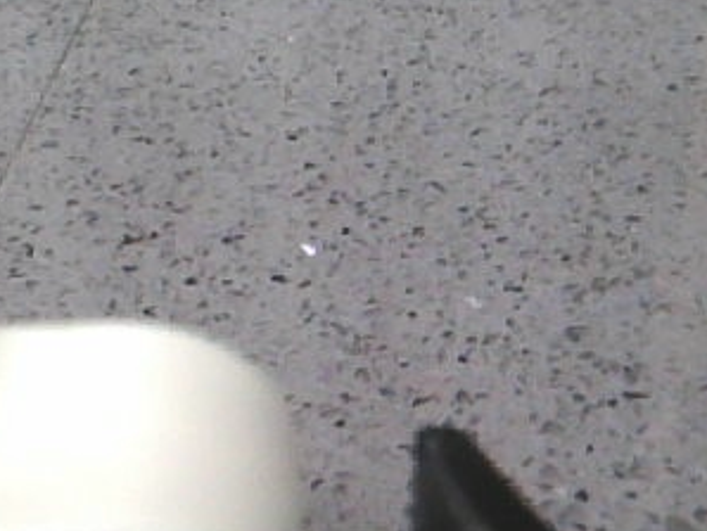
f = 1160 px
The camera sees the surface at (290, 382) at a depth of seventeen centimetres.
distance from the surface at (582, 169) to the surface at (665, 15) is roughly six centimetres
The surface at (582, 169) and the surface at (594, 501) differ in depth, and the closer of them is the surface at (594, 501).
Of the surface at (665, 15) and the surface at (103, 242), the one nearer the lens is the surface at (103, 242).
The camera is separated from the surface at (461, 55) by twenty-four centimetres.
